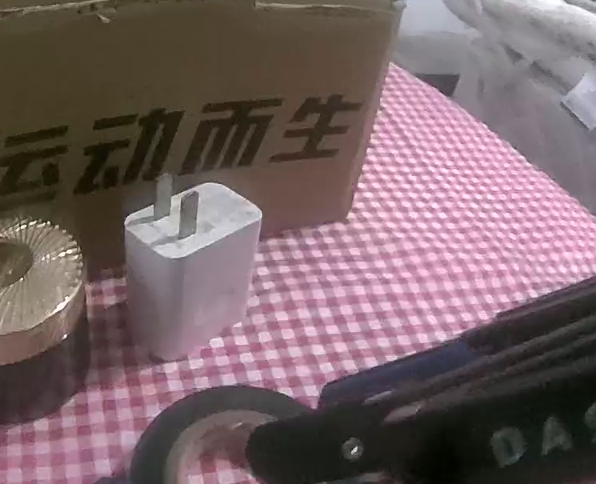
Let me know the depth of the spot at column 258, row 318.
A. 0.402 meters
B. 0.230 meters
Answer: B
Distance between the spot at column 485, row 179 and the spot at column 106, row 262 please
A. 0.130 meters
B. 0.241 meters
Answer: B
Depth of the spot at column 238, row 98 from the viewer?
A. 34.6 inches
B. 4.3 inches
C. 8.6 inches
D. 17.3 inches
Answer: C
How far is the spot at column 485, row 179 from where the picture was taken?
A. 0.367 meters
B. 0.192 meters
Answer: A
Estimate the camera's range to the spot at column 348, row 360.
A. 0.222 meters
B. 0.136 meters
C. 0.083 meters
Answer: A
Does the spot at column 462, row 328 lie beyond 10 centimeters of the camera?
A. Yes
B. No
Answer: A
